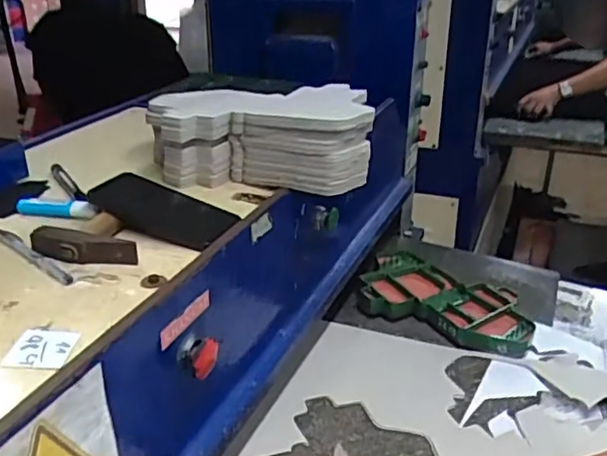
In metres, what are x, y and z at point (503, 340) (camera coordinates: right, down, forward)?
(0.307, 0.173, 0.968)

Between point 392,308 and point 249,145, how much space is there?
0.417 meters

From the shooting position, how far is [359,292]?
40.84 inches

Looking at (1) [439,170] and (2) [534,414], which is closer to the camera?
(2) [534,414]

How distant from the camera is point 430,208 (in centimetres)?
186.2

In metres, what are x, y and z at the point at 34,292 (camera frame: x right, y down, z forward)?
(-0.242, 0.058, 0.535)

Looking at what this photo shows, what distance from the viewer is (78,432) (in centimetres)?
44.5

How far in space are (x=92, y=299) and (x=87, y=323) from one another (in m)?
0.038

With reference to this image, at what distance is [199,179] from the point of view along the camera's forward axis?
0.762 meters

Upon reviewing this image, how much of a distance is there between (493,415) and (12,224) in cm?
66.0

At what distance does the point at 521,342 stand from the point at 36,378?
760mm

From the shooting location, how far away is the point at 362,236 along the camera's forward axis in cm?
104.8

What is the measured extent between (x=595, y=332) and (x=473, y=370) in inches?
11.38

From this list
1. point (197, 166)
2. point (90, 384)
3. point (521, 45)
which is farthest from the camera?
point (521, 45)

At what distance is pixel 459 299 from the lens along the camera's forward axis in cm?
104.9

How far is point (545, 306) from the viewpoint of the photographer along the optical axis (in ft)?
3.639

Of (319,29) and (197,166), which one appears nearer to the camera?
(197,166)

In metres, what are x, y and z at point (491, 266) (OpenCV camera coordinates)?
(0.360, 0.074, 1.204)

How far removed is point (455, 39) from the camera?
1.961 m

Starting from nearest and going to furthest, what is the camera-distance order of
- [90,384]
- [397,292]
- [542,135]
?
[90,384], [397,292], [542,135]

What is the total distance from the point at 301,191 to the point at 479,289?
0.494m

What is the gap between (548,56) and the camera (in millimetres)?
2519

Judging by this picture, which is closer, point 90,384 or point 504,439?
point 90,384
